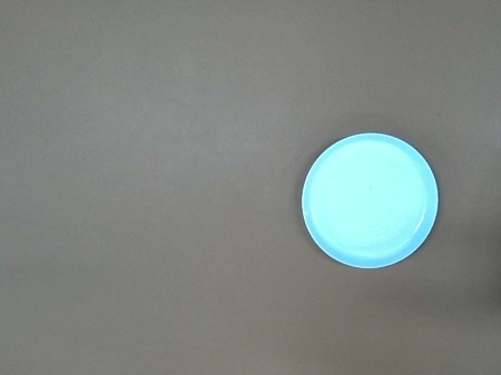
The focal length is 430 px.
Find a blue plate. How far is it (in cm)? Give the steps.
Position in the image: (370, 195)
Opposite edges: (302, 200), (438, 200)
Size in pixels = 438 - 302 = 136 px
True size ≈ 18.6 cm
Distance = focal length · true size / size in pixels = 430 · 18.6 / 136 = 58.8 cm
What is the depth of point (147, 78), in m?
0.604
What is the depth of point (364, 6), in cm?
56.6
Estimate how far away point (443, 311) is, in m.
0.630
